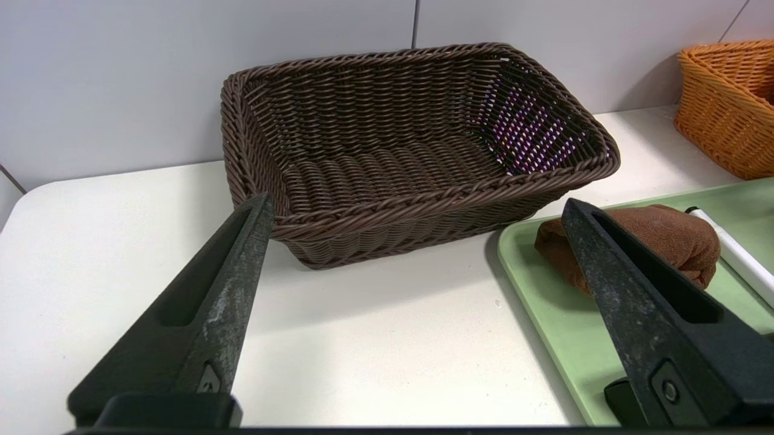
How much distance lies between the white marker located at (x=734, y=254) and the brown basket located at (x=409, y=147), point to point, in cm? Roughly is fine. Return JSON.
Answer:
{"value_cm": 32}
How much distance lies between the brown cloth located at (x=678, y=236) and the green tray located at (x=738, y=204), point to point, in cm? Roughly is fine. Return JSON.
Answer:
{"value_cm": 19}
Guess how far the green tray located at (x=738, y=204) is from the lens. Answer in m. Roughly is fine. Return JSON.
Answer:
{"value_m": 0.41}
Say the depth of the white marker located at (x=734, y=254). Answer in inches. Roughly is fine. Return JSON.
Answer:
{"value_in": 14}
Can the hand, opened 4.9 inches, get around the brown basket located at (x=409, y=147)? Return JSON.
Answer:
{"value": false}
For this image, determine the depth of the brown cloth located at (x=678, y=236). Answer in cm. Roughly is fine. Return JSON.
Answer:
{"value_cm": 30}
